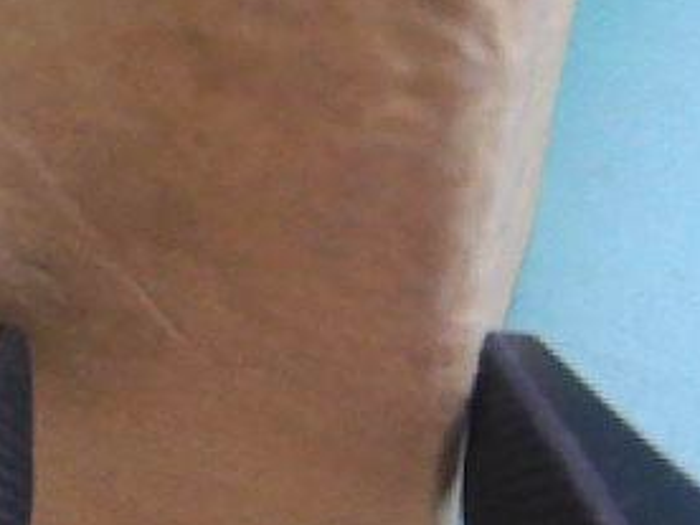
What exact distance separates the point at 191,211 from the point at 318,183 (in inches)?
0.50

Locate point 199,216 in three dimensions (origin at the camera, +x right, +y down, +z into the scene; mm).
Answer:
(-12, -4, 101)

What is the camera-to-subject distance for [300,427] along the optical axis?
0.126m

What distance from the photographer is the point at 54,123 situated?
3.76 inches

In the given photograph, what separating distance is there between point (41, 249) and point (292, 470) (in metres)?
0.039

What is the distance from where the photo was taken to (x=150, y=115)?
0.300 ft

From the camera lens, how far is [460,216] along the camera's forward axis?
0.306 feet

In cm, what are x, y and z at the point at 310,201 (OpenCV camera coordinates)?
(-0.3, -0.5, 9.5)

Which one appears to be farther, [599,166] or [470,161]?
[599,166]

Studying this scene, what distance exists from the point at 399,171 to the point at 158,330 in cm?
3.7

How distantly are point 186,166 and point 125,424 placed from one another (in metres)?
0.049

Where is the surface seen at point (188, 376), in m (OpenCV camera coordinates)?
(-0.016, 0.011, 0.124)

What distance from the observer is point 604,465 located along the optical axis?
9.8 centimetres

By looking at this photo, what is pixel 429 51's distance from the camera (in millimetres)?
79

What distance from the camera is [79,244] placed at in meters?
0.109

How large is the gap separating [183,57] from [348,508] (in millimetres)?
68

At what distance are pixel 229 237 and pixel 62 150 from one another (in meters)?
0.015

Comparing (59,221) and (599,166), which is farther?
(599,166)

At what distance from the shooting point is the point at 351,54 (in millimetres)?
81

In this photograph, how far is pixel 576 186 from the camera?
0.265 metres
